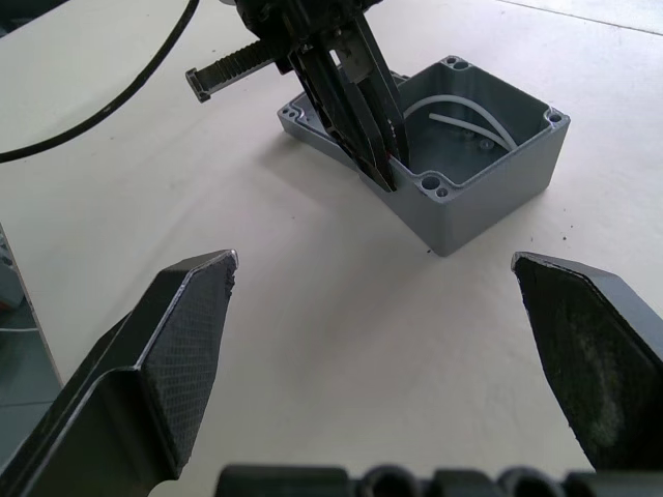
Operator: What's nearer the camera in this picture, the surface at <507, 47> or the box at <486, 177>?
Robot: box at <486, 177>
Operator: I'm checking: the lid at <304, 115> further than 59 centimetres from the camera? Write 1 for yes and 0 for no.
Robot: 0
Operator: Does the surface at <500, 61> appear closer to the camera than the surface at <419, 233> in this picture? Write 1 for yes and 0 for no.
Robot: 0
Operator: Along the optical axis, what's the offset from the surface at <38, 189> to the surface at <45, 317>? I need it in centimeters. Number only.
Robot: -7.0
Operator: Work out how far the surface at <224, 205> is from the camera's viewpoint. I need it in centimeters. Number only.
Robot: 25.1
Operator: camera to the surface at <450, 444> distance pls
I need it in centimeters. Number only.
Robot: 14.9
